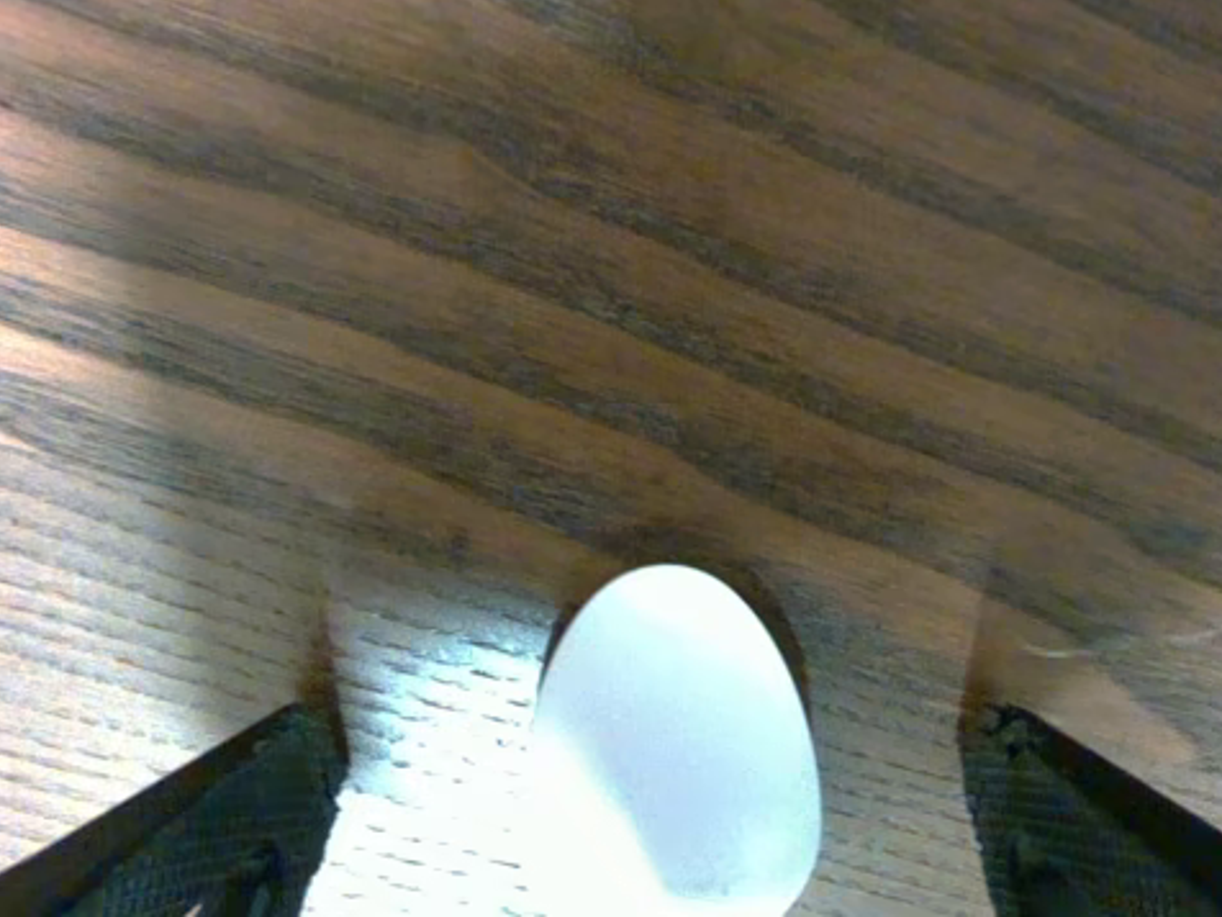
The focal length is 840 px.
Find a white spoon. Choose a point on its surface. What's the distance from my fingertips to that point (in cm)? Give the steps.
Where the fingertips would meet: at (635, 751), depth ≈ 9.5 cm
White spoon: at (673, 812), depth ≈ 9.7 cm
Forward = object depth − fingertip depth = 9.7 − 9.5 = 0.2 cm
Right of the fingertips ≈ 0.4 cm
Down from the fingertips ≈ 0.8 cm
Distance = √(forward² + right² + down²) = √(0.2² + 0.4² + 0.8²) = 0.9 cm
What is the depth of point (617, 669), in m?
0.091
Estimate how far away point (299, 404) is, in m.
0.084
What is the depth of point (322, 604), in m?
0.091
